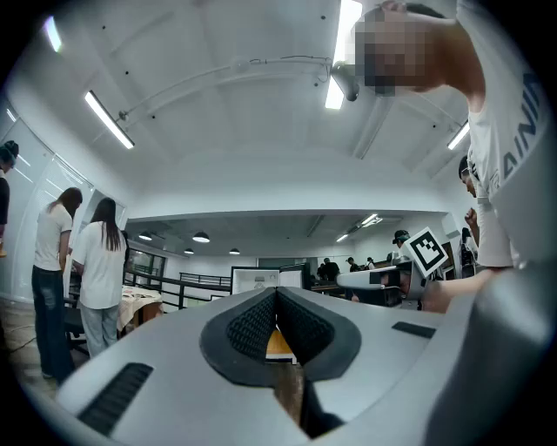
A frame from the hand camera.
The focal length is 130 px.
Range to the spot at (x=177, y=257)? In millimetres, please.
5613 mm
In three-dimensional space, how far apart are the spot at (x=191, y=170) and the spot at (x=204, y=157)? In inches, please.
16.8 in
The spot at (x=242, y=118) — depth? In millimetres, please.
2045 mm
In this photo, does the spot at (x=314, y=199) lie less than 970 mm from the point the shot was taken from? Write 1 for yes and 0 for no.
0
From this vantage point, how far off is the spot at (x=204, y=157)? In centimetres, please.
268.5 cm
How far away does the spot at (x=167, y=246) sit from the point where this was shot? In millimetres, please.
4907 mm
